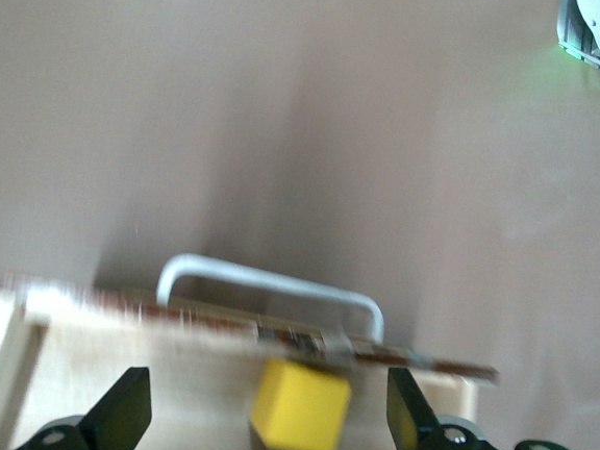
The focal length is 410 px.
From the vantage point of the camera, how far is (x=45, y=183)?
0.38 m

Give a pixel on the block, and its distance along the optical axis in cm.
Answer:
(301, 409), 26.7 cm

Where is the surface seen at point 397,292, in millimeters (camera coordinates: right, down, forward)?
(117, 81, 486)

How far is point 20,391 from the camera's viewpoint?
9.50 inches

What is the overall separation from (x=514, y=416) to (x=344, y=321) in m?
0.27

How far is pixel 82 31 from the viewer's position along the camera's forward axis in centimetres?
40.4

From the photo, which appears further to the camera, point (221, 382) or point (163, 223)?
point (163, 223)

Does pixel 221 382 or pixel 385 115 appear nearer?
pixel 221 382

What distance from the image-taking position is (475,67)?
0.57 metres

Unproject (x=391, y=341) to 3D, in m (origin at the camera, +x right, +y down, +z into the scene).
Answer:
(0.107, 0.137, 0.475)

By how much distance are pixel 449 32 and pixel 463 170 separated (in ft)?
0.65

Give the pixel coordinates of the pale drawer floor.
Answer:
[116, 367]

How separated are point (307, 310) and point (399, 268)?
128mm

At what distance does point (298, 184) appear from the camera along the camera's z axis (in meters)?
0.46

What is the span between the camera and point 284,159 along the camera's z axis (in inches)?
18.07

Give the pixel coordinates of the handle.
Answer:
(272,284)

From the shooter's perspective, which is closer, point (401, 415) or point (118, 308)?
point (401, 415)

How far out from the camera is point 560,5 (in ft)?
2.12

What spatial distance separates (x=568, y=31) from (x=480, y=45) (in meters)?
0.18

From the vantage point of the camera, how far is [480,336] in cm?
51.7
